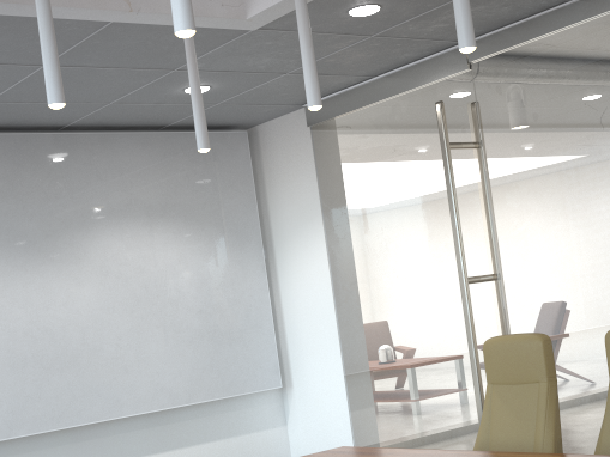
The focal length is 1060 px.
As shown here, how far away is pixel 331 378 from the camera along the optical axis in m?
9.67

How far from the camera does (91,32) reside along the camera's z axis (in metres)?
6.46

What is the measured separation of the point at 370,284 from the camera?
9.11m

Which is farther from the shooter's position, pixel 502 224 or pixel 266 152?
pixel 266 152

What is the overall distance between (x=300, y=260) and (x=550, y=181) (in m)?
3.03

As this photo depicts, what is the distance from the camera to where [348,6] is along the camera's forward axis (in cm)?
668

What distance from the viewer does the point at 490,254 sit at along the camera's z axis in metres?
8.02

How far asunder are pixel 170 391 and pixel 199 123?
157 inches

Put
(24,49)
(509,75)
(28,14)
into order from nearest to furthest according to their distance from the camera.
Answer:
1. (28,14)
2. (24,49)
3. (509,75)

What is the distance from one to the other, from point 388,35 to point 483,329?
2332 millimetres

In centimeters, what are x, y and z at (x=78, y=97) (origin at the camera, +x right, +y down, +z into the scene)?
(-171, -98, 809)

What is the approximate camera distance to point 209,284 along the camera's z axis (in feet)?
31.8

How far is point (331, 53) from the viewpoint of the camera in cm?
783

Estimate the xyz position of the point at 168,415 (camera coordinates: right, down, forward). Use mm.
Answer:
(-1233, 1690, 9475)

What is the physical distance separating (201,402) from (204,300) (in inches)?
36.4

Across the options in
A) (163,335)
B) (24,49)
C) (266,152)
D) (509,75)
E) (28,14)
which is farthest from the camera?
(266,152)

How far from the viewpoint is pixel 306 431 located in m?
10.0

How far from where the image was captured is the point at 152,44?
6.92 m

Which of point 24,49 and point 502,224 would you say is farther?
point 502,224

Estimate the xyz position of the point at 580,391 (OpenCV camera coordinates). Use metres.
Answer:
(1.94, 1.15, 7.44)

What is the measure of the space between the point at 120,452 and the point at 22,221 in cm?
217

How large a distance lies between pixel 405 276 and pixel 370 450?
3.33 m

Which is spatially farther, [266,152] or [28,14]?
[266,152]
